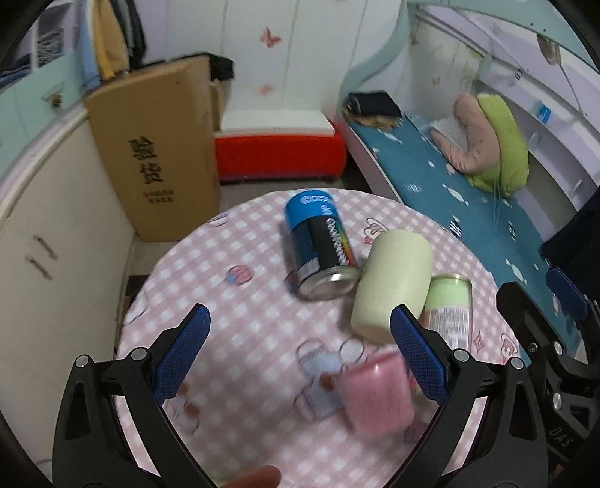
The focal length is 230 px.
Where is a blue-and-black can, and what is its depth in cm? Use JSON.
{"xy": [320, 250], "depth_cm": 21.8}
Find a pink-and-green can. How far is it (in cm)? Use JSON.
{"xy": [448, 310], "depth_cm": 18.9}
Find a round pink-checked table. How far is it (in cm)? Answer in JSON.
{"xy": [239, 312], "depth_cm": 23.1}
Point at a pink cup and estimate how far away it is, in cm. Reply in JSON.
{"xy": [377, 396], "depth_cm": 14.5}
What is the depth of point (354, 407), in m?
0.152
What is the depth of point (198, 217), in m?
0.988
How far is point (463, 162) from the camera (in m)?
1.028
